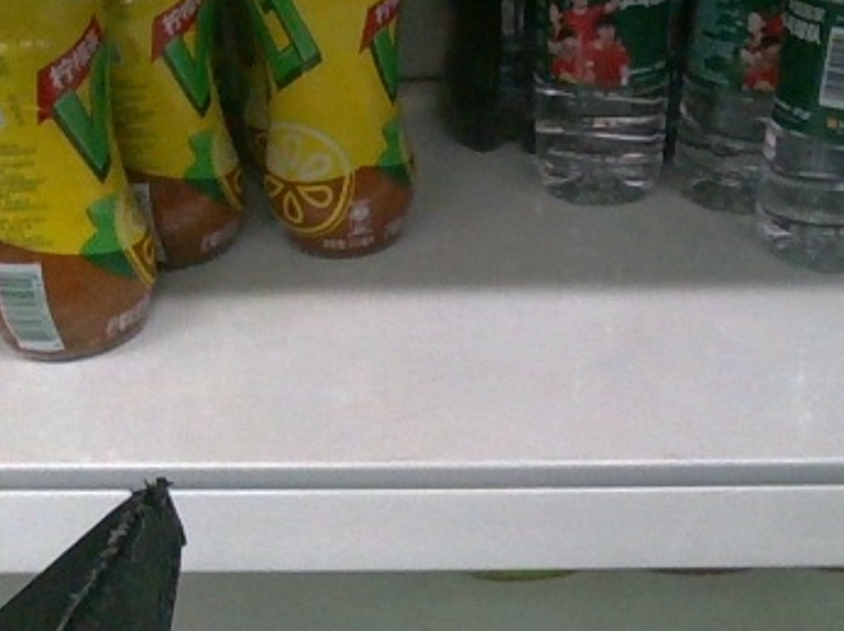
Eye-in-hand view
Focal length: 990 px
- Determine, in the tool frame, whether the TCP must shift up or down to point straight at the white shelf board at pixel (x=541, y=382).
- down
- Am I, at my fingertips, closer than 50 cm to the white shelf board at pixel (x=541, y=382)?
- yep
